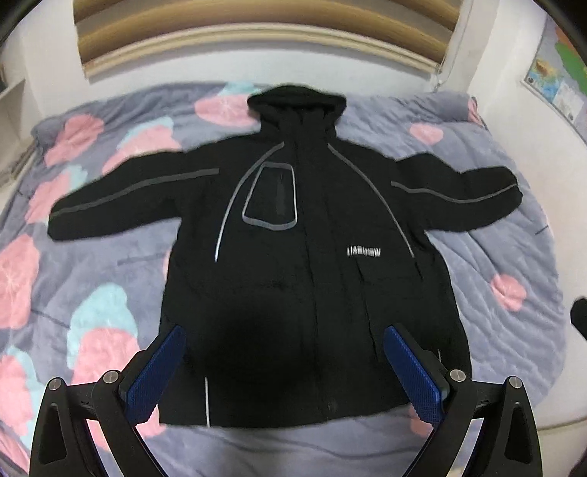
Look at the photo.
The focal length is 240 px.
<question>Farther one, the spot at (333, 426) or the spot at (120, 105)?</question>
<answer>the spot at (120, 105)</answer>
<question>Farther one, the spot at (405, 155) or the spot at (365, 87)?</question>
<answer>the spot at (365, 87)</answer>
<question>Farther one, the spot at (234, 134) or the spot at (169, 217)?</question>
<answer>the spot at (234, 134)</answer>
